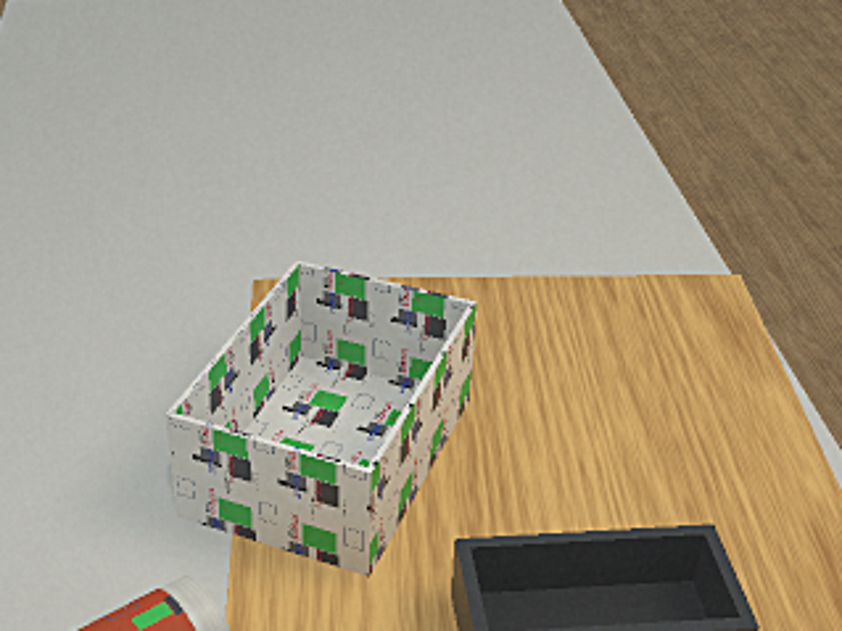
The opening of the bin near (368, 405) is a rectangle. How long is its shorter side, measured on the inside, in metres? 0.11m
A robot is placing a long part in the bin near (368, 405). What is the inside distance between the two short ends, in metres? 0.16m
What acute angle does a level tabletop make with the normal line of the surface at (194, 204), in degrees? 90°
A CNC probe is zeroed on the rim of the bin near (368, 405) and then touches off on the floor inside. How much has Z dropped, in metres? 0.07m
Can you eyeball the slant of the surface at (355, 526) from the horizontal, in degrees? 90°
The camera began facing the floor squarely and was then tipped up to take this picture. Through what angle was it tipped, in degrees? 55°
